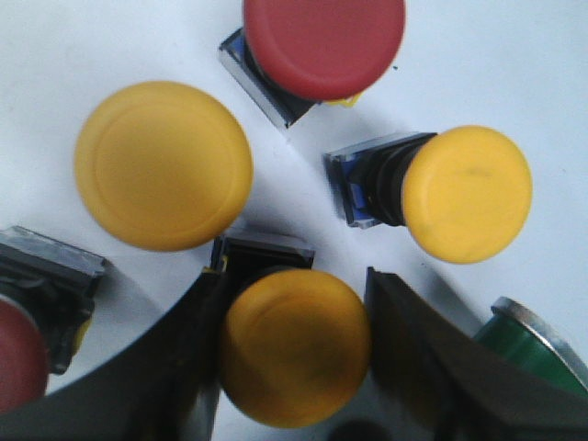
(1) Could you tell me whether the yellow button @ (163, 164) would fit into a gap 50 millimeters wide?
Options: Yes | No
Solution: Yes
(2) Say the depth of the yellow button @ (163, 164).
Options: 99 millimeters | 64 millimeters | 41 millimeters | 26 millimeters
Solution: 99 millimeters
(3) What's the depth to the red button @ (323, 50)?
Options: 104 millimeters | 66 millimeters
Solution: 104 millimeters
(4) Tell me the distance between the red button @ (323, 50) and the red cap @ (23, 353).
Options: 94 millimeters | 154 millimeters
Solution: 94 millimeters
